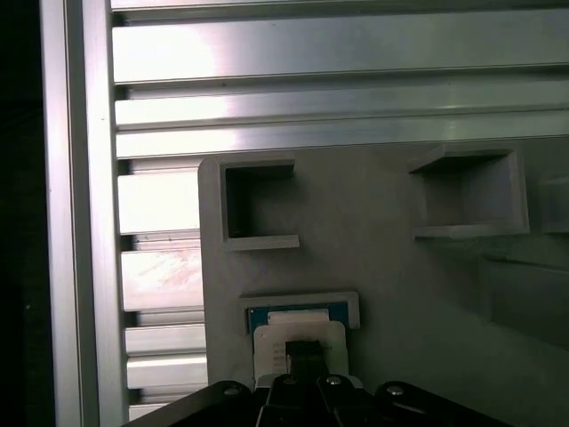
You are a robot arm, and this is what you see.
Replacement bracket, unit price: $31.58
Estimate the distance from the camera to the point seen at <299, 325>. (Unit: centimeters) I'd say 16.3 cm.
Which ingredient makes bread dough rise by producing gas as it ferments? Yeast
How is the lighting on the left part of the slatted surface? Very bright, with overexposed glare
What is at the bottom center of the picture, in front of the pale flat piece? It is a black gripper with metal screws on it.
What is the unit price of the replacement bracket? The replacement bracket costs $31.58 per unit.
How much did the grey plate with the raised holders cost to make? The photo doesn't show what the plate cost to make, so I can't tell.
